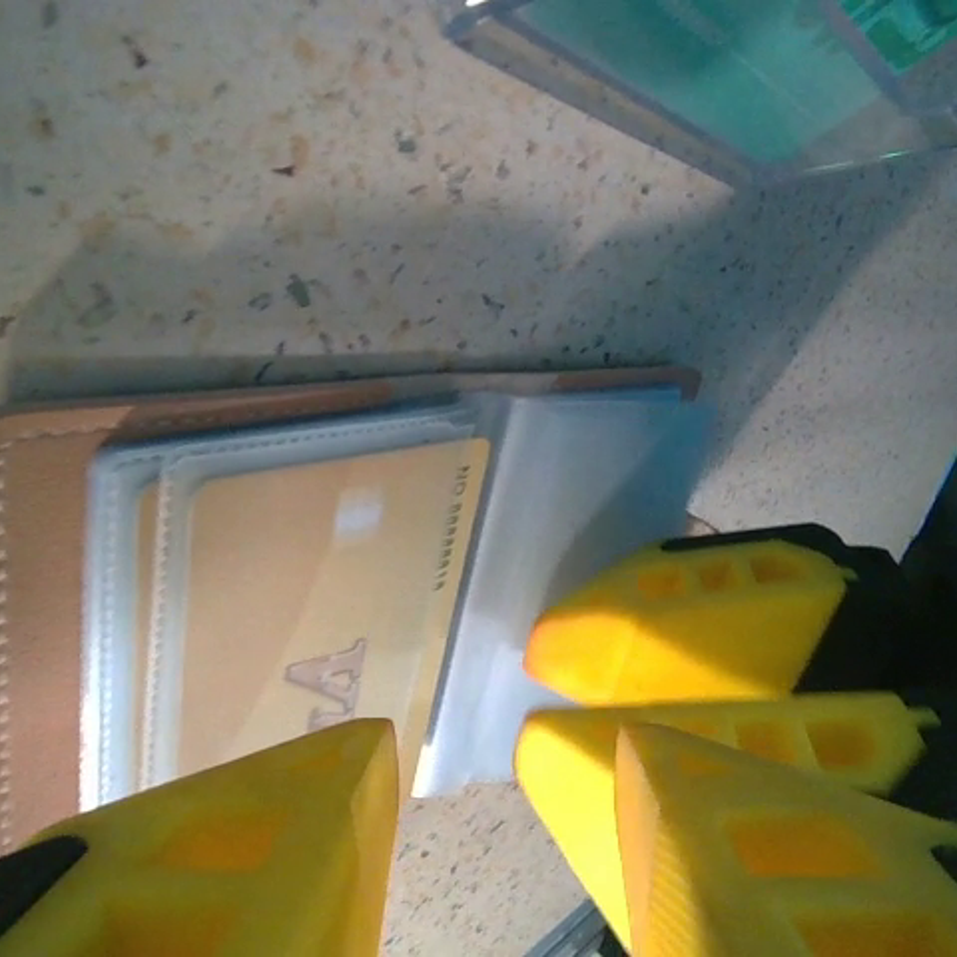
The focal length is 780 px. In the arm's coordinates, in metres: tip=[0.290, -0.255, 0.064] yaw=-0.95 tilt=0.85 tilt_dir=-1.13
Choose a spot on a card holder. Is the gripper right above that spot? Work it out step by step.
Card holder: at (26, 599)
Going straight down, the gripper lands at: (300, 600)
Gap right in the picture ≈ -0.031 m
Gap up in the picture ≈ 0.019 m
Picture right, in the arm's axes = (cos(yaw), sin(yaw)) = (cos(-0.95), sin(-0.95)) = (0.582, -0.813)
Picture up, in the arm's axes = (-sin(yaw), cos(yaw)) = (0.813, 0.582)
Move = gap right × picture right + gap up × picture up = -0.031 × (0.582, -0.813) + 0.019 × (0.813, 0.582) = (-0.003, 0.036) m
Target = tip + move = (0.290, -0.255) + (-0.003, 0.036) = (0.287, -0.219) m
Distance to move = √((-0.003)² + 0.036²) = 0.036 m
Lined up (within 0.02 m)? 0.036 ≥ 0.02, so no
